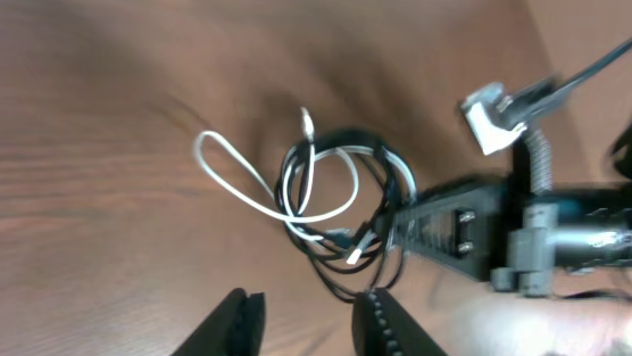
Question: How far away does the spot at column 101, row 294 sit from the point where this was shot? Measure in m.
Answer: 0.313 metres.

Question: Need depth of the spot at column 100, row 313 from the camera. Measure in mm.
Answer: 310 millimetres.

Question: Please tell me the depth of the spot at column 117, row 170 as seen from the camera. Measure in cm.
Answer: 34.1 centimetres.

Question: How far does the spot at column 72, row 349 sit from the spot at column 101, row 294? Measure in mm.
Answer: 46 millimetres.

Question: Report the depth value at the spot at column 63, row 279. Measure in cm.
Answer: 30.2 centimetres.

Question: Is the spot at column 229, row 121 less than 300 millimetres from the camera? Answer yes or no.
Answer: No.

